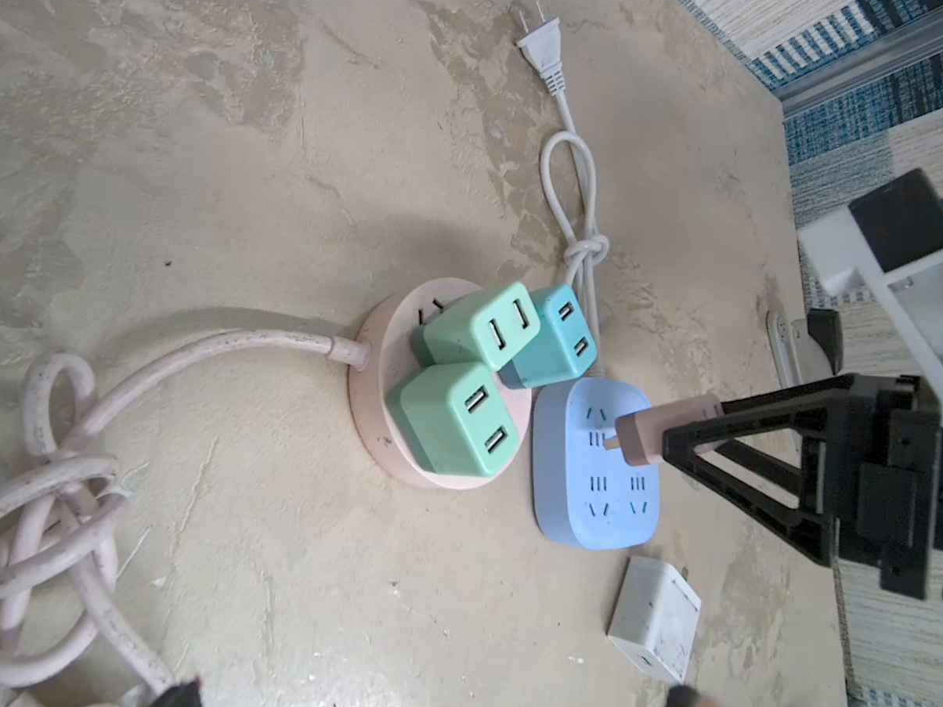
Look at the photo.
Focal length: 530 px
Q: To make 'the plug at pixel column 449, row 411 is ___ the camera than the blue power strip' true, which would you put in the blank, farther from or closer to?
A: closer to
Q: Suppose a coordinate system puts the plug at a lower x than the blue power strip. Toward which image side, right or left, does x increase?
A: right
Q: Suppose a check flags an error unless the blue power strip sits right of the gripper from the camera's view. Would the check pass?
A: yes
